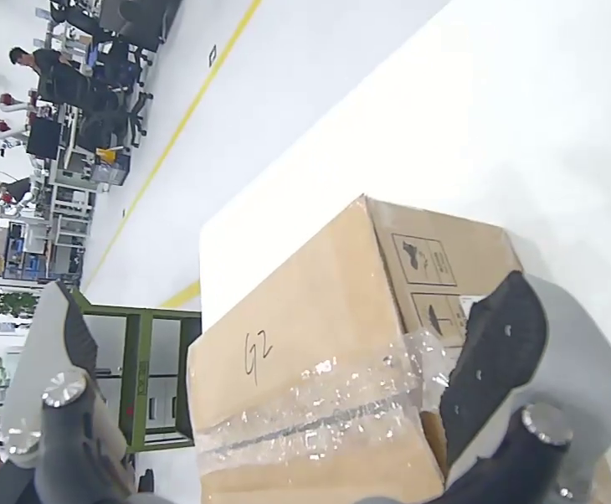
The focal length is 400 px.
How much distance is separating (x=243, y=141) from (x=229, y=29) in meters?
0.92

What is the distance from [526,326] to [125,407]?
2090mm

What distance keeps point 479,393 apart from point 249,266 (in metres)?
0.64

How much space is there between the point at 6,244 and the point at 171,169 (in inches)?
129.94

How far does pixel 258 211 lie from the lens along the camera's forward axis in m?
0.71

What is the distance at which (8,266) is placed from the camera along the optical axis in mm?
5015

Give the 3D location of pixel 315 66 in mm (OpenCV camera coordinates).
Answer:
(29, -828, 1810)

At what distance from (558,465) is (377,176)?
42.7 cm

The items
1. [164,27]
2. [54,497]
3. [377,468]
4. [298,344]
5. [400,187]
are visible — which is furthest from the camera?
[164,27]

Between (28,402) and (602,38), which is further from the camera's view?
(602,38)

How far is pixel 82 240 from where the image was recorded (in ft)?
17.32

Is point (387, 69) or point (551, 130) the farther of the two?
point (387, 69)

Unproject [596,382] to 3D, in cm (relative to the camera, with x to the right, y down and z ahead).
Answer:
(5.3, 2.4, 7.3)

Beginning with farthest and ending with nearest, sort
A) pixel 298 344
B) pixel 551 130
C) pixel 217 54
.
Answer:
pixel 217 54 → pixel 551 130 → pixel 298 344

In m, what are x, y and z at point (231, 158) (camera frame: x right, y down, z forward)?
(-0.469, -0.557, 2.406)

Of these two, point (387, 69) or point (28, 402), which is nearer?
point (28, 402)

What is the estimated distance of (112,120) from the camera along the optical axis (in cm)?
405.5

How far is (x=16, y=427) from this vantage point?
7.6 centimetres

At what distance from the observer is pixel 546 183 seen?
0.32 m

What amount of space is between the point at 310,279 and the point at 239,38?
8.758 feet

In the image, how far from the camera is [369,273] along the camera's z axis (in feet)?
0.78

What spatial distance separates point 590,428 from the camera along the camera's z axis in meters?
0.07

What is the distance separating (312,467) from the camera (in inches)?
10.03
